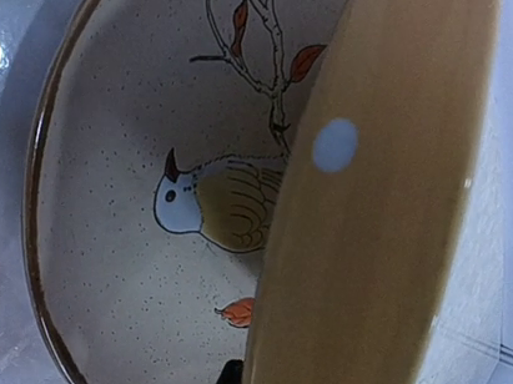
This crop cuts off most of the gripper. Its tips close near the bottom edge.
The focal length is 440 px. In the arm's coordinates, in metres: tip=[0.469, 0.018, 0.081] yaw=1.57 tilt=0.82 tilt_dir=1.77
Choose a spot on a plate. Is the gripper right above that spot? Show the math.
Plate: pixel (194, 50)
Going straight down, the gripper lands at: (163, 290)
Gap right in the image ≈ 0.017 m
Gap up in the image ≈ 0.070 m
Image right, in the arm's axes = (cos(yaw), sin(yaw)) = (cos(1.57), sin(1.57)) = (0.001, 1.000)
Image up, in the arm's axes = (-sin(yaw), cos(yaw)) = (-1.000, 0.001)
Move = gap right · image right + gap up · image up = 0.017 · (0.001, 1.000) + 0.070 · (-1.000, 0.001) = (-0.070, 0.017) m
New position = tip + move = (0.469, 0.018) + (-0.070, 0.017) = (0.399, 0.035) m
Distance to move = √((-0.070)² + 0.017²) = 0.072 m
Lined up (within 0.02 m)? 0.072 ≥ 0.02, so no
